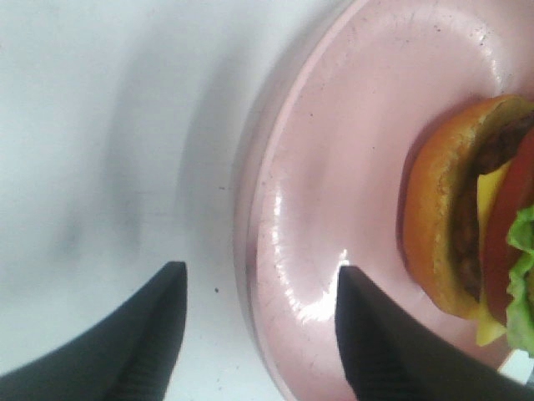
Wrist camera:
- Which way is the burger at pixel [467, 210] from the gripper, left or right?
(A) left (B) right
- B
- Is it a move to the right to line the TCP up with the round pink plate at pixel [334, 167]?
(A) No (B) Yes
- B
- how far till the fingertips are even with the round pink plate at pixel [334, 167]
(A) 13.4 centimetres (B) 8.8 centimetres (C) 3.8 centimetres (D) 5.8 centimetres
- D
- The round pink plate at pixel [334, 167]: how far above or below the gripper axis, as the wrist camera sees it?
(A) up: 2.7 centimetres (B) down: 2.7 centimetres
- A
